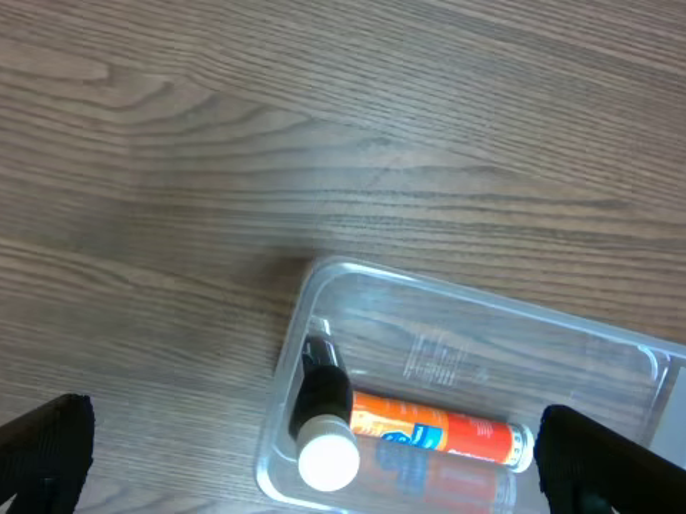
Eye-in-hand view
sideways offset the container at [456, 349] vs gripper
right by 106 millimetres
Find the gripper displacement, left-right and up-down in the camera view, that aligns it with the bottle at [319, 423].
right by 3 millimetres, then down by 95 millimetres
How much approach distance remains between the fingertips and the container at [456, 349]?
208 millimetres
